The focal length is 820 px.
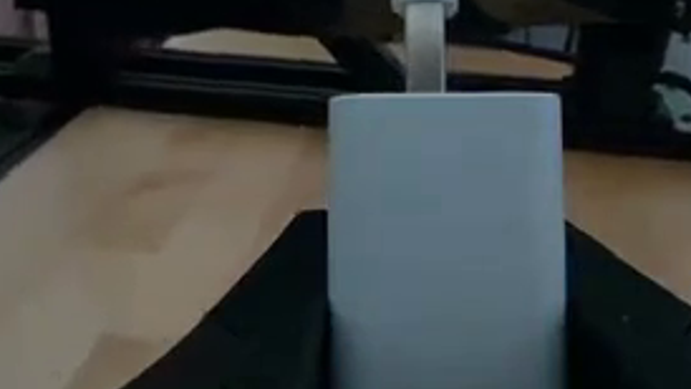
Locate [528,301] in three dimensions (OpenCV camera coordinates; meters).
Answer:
(0.018, 0.010, 0.080)

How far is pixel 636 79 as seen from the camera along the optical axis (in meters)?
0.510

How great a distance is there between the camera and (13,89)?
22.83 inches

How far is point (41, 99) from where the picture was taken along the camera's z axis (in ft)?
1.906

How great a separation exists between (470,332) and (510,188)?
0.014m

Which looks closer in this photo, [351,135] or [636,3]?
[351,135]

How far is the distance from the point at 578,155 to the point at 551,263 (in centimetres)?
47.1

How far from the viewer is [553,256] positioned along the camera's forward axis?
0.080 metres

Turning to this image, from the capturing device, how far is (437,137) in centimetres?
8.1

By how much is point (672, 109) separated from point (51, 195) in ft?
1.286

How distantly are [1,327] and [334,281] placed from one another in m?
0.326

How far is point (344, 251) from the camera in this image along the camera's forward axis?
0.081 metres

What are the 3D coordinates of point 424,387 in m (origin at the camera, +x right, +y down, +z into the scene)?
(0.008, 0.018, 0.079)

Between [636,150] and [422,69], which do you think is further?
[636,150]

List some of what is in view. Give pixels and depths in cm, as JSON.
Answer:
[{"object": "matt white plastic block", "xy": [447, 279], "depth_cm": 8.0}]

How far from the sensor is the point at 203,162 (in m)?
0.514

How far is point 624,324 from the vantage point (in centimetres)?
7.4

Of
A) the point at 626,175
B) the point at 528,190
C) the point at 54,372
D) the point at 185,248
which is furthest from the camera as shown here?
the point at 626,175
